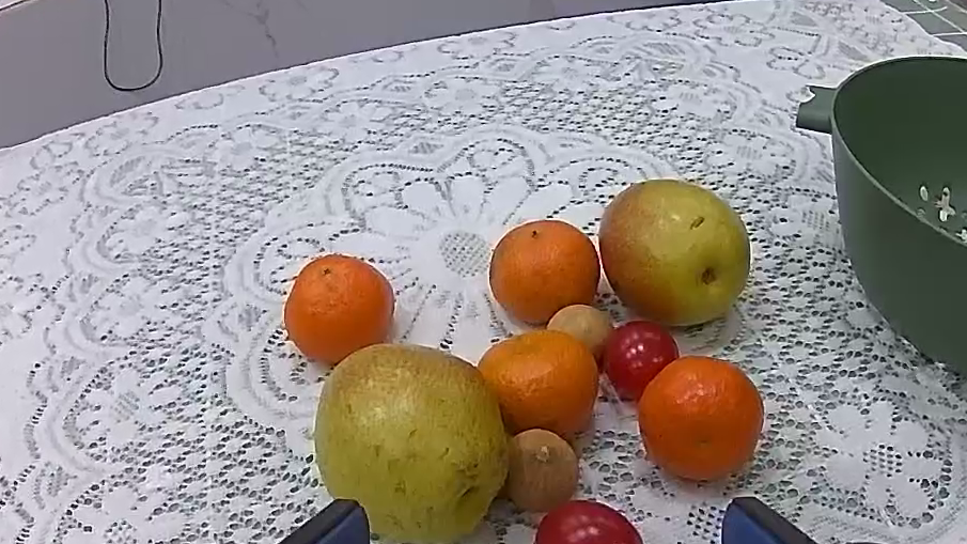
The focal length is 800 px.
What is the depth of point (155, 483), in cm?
29.2
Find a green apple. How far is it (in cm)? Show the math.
Position in the image: (674, 249)
Edges: (601, 253), (749, 253)
Size in pixels = 749 - 601 = 148 px
Physical size ≈ 6.1 cm
Distance = focal length × physical size / size in pixels = 800 × 6.1 / 148 = 33.0 cm
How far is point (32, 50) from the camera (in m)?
1.33
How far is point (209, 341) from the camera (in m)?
0.35
